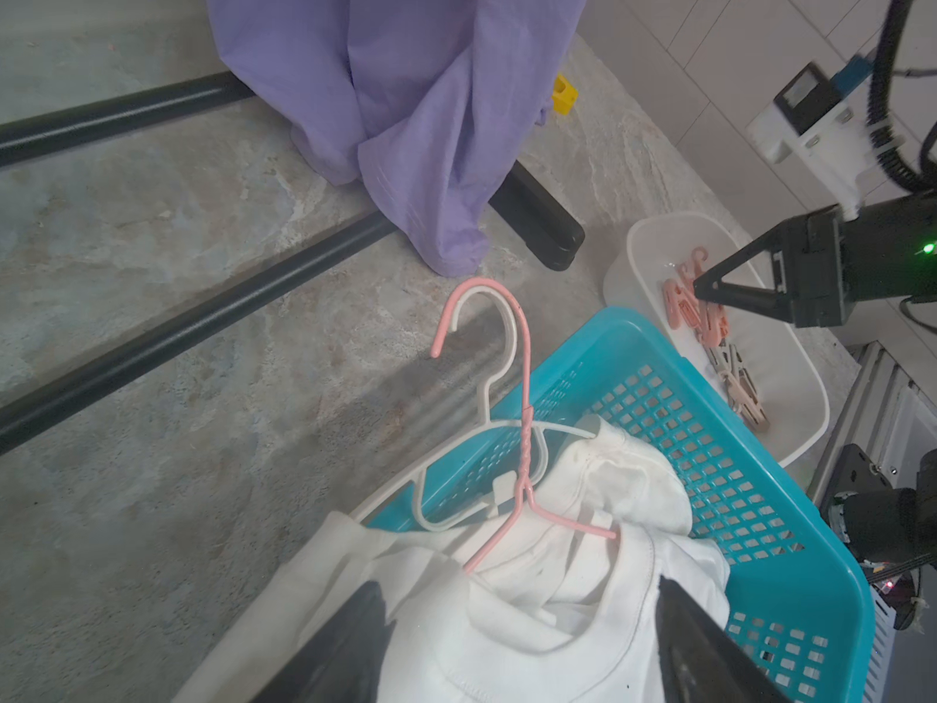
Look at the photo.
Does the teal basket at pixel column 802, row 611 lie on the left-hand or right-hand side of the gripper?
Right.
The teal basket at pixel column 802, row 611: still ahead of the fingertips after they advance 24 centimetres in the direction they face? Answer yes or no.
No.
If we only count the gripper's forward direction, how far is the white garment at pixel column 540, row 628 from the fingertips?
51 millimetres.
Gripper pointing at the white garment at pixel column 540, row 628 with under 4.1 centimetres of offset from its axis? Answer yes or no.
No.
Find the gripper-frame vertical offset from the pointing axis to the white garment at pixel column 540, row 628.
97 millimetres down.
